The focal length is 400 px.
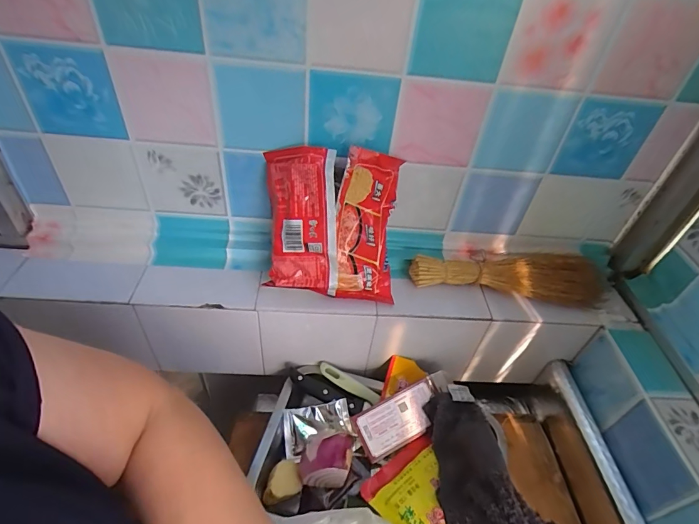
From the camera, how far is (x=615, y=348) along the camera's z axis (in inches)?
19.66

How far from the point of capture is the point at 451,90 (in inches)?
16.45

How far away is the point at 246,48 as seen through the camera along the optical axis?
0.409 meters

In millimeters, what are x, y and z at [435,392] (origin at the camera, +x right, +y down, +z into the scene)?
(114, 172, 524)

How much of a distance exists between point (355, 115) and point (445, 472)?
1.367 feet

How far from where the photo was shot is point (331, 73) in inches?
16.10

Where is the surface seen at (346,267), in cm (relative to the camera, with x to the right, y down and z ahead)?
(-0.4, 0.7, 48.6)

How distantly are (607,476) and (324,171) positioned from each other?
0.482 metres

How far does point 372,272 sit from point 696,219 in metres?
0.409

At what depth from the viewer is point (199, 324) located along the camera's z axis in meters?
0.505

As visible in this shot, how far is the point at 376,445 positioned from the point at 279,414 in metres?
0.132

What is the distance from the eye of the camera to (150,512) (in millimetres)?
281

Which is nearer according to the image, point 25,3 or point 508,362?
point 25,3

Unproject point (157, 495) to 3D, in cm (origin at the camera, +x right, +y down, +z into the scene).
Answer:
(-13.7, 16.7, 28.2)

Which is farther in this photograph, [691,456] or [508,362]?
[508,362]

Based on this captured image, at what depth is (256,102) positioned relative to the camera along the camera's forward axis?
485 millimetres

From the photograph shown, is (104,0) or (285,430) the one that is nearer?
(104,0)

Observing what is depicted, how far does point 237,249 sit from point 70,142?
22.4cm

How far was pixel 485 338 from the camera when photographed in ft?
1.748

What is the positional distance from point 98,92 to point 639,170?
636mm

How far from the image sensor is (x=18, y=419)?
210mm
